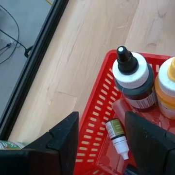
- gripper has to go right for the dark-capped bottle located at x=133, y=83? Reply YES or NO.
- YES.
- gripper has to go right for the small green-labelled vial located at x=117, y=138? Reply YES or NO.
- YES.
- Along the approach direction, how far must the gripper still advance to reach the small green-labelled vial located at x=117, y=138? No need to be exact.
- About 2 in.
